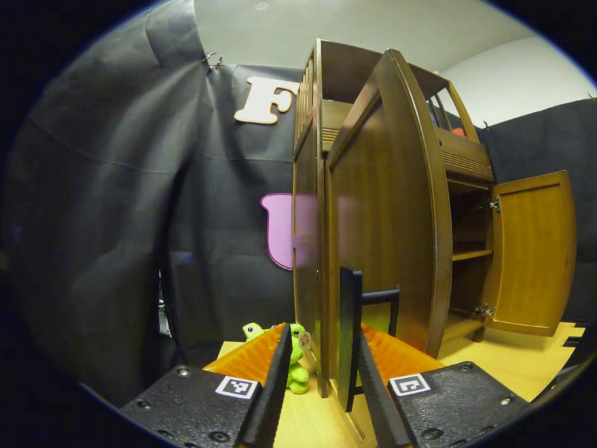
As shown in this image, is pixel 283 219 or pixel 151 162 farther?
pixel 283 219

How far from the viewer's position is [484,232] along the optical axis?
1.396 ft

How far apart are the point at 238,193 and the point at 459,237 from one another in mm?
687

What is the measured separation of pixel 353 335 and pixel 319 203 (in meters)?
0.226

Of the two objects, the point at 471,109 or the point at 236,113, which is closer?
the point at 236,113

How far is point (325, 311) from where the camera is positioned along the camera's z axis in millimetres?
293

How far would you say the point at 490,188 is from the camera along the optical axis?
0.394 meters

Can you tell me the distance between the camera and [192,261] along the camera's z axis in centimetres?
52.3

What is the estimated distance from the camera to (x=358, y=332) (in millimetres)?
100

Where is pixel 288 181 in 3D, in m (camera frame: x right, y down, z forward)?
(-0.033, -0.148, 0.650)

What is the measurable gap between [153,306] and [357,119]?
0.588 metres

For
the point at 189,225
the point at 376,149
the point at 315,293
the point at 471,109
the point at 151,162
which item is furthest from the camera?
the point at 471,109

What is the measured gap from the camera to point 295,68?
69.1 centimetres

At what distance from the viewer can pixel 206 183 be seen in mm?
593

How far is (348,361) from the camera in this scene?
101mm

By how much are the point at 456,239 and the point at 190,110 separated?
36.40 inches

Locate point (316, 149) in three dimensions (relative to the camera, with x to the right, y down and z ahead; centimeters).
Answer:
(2.5, -12.9, 31.5)

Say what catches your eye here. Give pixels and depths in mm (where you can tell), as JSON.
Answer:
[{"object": "worktop", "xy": [497, 359]}, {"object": "green plush frog", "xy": [295, 369], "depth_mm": 312}]
